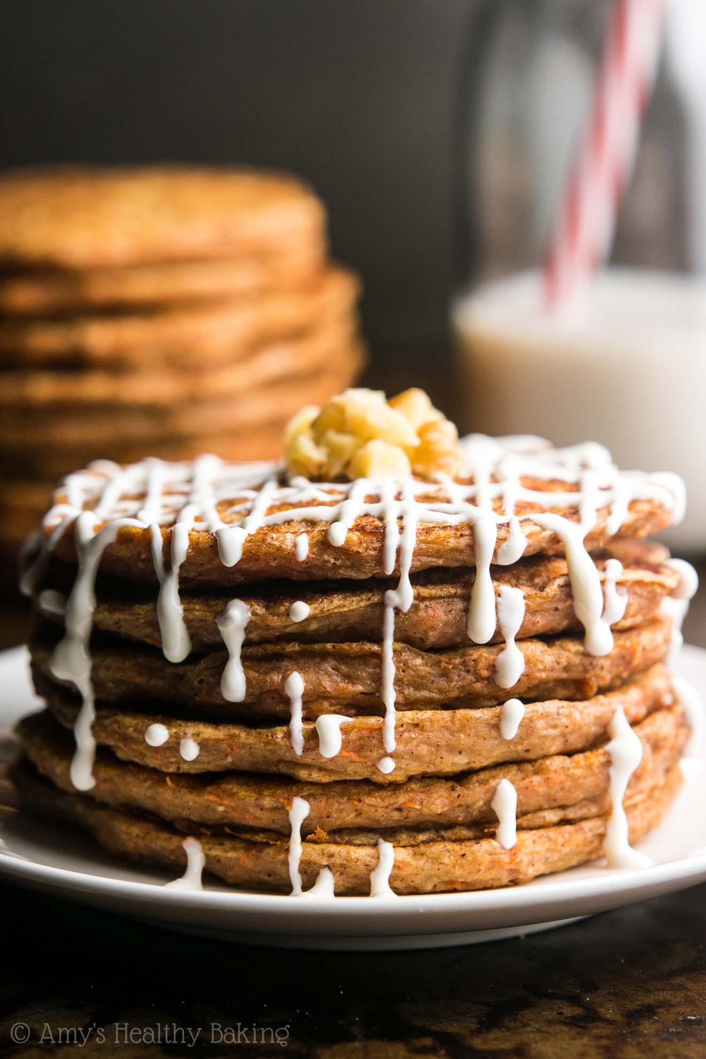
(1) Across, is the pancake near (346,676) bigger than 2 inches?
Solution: yes
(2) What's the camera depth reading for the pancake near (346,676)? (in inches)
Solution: Looks like 12.8 inches.
